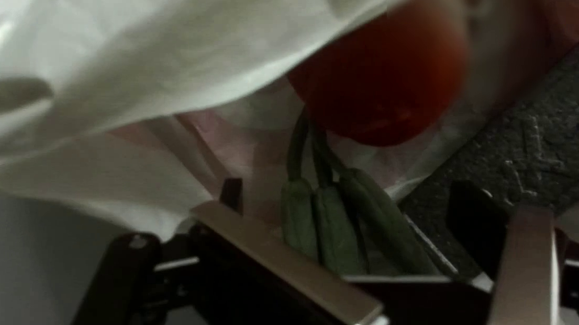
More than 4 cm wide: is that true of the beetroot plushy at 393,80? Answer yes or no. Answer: Yes.
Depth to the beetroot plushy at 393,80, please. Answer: Approximately 14 cm.
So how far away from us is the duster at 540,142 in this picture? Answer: That's 18 cm.
